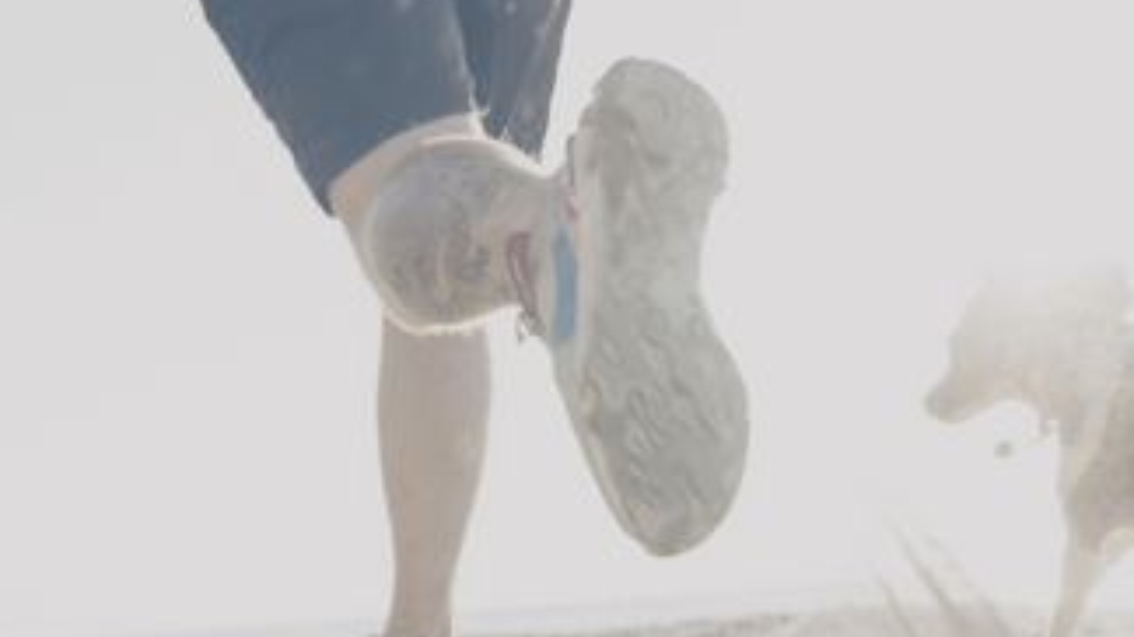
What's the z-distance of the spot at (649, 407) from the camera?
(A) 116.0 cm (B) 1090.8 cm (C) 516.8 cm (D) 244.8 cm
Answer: A
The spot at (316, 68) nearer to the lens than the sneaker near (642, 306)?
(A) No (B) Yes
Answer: A
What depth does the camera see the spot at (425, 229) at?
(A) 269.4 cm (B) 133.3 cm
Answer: B
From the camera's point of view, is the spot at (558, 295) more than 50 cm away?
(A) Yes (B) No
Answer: A
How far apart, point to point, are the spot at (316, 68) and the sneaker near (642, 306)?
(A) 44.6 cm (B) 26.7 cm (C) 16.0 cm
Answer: A
